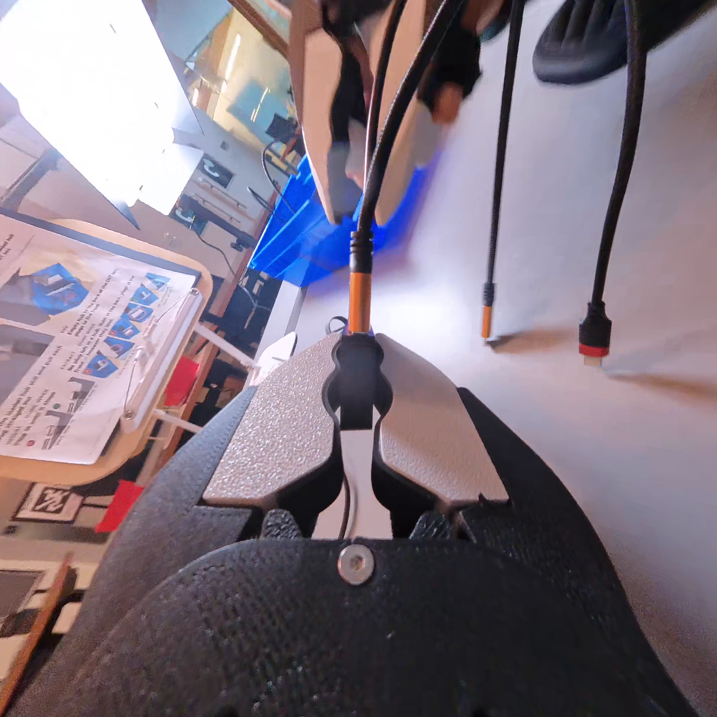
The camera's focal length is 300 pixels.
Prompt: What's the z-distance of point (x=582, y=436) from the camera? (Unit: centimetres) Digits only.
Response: 13.4

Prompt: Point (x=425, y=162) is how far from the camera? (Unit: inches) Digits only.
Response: 7.1

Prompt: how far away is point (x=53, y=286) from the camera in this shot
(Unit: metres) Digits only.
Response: 0.386

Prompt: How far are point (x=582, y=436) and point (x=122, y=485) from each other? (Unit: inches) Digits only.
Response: 72.6

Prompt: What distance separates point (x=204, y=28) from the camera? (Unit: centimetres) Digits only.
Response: 487.7

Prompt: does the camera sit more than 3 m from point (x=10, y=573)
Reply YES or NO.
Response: NO

